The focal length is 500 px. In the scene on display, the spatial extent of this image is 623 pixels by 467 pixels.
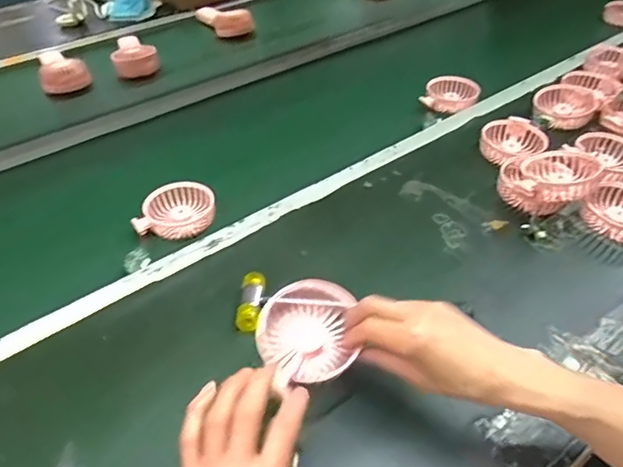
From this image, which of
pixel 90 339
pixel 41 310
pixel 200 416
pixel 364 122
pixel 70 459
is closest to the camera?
pixel 200 416

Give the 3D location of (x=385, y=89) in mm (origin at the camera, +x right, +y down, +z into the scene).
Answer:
(129, -253, 877)

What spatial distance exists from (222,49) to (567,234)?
827mm

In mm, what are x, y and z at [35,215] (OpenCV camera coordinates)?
(-422, -28, 759)

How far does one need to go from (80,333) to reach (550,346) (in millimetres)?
466

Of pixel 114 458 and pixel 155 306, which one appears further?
pixel 155 306

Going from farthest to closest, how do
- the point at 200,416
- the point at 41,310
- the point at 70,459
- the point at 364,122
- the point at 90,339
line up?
1. the point at 364,122
2. the point at 41,310
3. the point at 90,339
4. the point at 70,459
5. the point at 200,416

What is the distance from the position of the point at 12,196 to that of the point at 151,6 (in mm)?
690

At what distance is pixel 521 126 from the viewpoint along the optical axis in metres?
0.75

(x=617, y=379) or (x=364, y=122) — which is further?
(x=364, y=122)

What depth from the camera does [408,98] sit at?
2.853 ft

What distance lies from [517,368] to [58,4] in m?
1.39

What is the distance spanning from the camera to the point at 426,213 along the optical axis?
25.30 inches

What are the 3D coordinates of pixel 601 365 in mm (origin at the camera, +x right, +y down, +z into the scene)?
(281, 128, 487)

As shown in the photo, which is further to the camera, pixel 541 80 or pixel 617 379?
pixel 541 80

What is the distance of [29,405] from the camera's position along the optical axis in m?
0.44

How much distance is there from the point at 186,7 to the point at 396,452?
116.7 centimetres

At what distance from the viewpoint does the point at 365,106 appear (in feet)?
3.01

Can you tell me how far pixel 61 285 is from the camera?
770 millimetres

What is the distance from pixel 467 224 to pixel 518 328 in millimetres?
139

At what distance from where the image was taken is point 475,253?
0.60 meters

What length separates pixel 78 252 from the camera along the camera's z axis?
30.70 inches

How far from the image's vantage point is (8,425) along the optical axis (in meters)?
0.43
